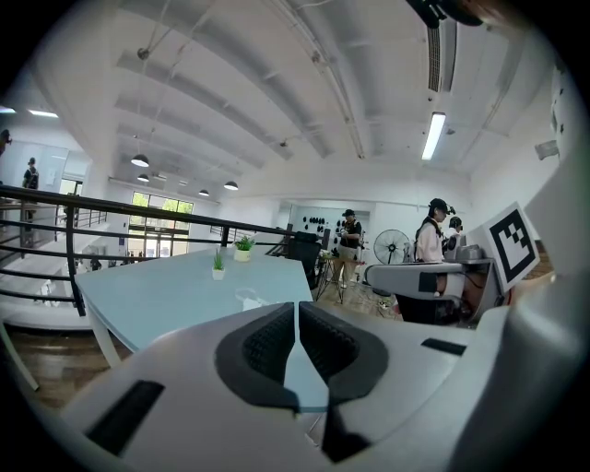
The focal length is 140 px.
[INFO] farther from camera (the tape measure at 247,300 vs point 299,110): point 299,110
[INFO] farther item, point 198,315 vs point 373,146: point 373,146
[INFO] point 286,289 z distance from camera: 0.62 m
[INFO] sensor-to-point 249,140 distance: 3.93 m
